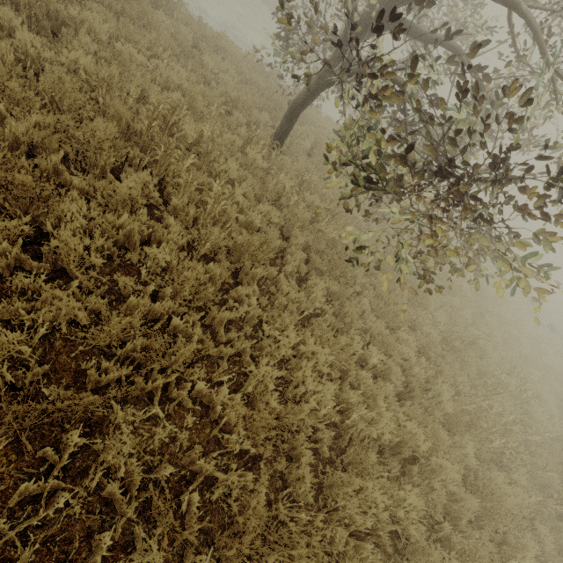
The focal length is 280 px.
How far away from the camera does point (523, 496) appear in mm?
5773

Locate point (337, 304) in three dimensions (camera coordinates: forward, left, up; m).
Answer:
(5.83, -1.16, -0.48)

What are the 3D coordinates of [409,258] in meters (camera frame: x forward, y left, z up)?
(4.17, -1.90, 0.35)

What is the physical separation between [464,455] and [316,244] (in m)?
5.04

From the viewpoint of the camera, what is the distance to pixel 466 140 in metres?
4.81

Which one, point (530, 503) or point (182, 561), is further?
point (530, 503)

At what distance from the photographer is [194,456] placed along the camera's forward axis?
270 centimetres

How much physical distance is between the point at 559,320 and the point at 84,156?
114 feet

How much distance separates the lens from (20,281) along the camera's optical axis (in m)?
2.91

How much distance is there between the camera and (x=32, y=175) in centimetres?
342

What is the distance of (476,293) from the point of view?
1155cm

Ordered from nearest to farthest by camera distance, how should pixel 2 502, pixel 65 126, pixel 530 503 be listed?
1. pixel 2 502
2. pixel 65 126
3. pixel 530 503

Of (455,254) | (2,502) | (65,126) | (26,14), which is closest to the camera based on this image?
(2,502)

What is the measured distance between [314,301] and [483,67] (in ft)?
15.6

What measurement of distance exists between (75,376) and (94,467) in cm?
86

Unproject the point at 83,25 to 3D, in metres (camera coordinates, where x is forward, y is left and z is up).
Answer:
(5.68, 4.00, 5.16)

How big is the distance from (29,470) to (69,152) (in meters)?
3.85

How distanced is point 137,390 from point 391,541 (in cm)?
386

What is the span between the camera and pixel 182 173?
4383 mm

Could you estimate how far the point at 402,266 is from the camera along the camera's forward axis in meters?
3.83

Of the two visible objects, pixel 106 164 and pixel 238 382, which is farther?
pixel 106 164

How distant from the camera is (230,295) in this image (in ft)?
14.3

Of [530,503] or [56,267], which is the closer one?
[56,267]
